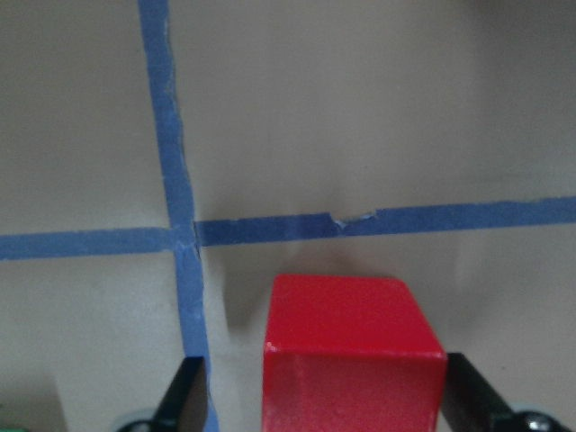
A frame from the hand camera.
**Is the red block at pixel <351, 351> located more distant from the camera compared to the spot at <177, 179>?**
No

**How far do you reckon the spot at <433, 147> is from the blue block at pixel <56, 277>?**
Not found

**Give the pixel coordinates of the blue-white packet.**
Blue-white packet not found

